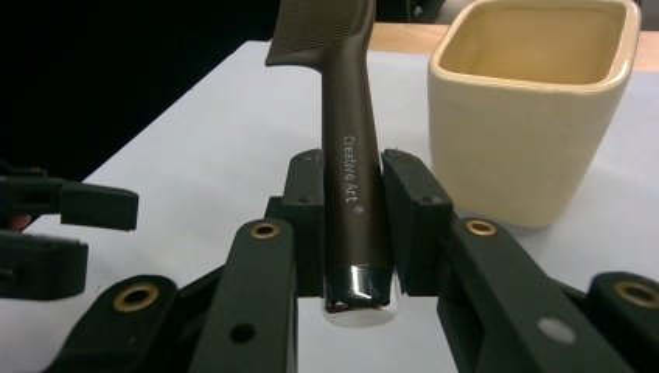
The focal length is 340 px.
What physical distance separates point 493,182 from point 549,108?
0.060m

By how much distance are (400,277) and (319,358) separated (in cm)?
14.6

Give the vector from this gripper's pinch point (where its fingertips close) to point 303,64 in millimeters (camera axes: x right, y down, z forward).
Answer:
(-20, -62, 40)

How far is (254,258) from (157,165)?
0.352 metres

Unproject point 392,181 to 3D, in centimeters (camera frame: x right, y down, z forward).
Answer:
(1.7, -0.1, 9.0)

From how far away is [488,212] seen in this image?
0.717 ft

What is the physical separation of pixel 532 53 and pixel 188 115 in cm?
36.7

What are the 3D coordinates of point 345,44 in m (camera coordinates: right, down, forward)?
(0.007, -0.060, 0.143)

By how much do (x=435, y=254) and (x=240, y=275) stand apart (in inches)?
1.73

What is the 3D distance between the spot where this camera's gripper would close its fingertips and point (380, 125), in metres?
0.220

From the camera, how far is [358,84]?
11.9 centimetres

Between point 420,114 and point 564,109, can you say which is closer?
point 564,109

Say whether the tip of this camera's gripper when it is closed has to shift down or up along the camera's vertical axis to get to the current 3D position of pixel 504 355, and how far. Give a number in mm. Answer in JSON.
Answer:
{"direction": "down", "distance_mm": 18}

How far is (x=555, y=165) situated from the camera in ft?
0.545

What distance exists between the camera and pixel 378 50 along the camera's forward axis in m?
0.407

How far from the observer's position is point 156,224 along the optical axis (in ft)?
1.013

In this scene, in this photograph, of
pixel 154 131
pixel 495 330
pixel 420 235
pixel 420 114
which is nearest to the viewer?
pixel 495 330

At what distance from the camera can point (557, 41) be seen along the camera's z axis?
192 mm

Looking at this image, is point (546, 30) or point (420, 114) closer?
point (546, 30)

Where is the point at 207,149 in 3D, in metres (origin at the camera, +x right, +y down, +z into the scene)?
(-0.130, -0.039, 0.362)

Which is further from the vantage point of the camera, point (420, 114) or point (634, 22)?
point (420, 114)

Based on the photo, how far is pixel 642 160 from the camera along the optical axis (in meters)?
0.229

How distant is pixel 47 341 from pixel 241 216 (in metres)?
0.171

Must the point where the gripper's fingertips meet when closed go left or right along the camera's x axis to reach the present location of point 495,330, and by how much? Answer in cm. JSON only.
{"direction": "right", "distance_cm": 1.7}

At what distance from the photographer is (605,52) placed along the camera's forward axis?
6.72 inches

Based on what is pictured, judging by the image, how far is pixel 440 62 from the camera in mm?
173

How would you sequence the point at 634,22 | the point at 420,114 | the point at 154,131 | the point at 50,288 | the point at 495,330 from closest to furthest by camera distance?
the point at 495,330, the point at 50,288, the point at 634,22, the point at 420,114, the point at 154,131
